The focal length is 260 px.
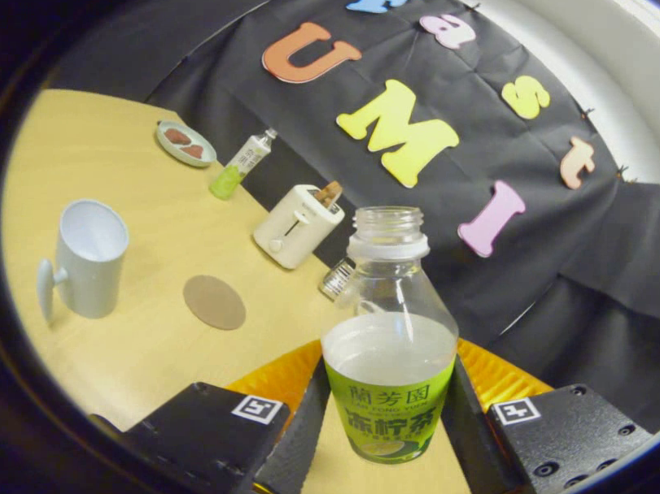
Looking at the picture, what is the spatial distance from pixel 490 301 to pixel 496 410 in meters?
0.962

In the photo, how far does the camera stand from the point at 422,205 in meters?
0.797

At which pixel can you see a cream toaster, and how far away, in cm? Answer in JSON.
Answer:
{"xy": [296, 224], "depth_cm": 52.2}

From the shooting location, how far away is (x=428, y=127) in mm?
750

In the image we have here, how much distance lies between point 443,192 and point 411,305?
2.620 feet

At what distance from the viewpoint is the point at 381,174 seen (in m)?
0.790

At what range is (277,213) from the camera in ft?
1.728

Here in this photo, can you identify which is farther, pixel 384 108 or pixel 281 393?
pixel 384 108

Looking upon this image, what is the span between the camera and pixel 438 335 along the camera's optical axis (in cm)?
9.6

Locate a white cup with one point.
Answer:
[86,259]

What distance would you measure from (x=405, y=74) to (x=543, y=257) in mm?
964

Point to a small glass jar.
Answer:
[337, 279]

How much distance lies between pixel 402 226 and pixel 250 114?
873 mm

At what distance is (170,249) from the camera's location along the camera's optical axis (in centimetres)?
36.4

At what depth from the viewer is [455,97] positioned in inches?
27.70

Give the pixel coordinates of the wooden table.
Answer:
[133, 343]

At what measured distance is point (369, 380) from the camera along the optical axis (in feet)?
0.304

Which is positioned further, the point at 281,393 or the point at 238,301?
the point at 238,301

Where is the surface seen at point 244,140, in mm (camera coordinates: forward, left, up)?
(771, 304, 391)

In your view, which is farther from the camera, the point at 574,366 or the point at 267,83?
the point at 267,83

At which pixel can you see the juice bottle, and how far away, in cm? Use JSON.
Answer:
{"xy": [390, 343], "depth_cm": 9.5}

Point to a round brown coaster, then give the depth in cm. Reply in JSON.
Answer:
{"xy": [213, 303], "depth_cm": 35.6}

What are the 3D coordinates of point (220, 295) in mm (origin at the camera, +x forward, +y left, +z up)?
(382, 177, -86)
